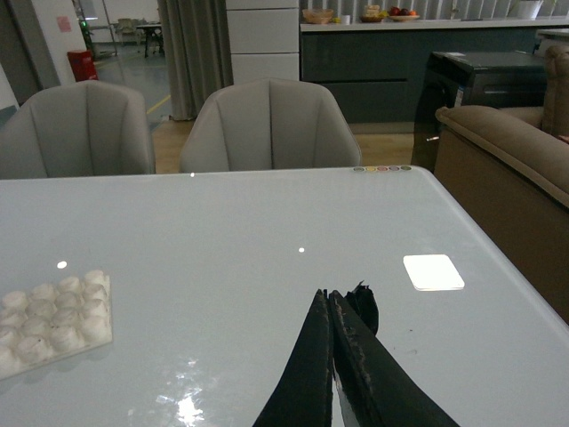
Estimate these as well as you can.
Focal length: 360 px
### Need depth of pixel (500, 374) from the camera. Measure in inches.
Approx. 15.0 in.

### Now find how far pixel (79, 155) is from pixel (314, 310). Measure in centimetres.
Approx. 115.1 cm.

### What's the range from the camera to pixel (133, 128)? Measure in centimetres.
Approx. 96.5 cm.

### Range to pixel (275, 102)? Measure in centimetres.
Approx. 96.9 cm.

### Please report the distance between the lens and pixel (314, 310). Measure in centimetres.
Approx. 8.8 cm.

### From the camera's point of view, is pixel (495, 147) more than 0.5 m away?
Yes.

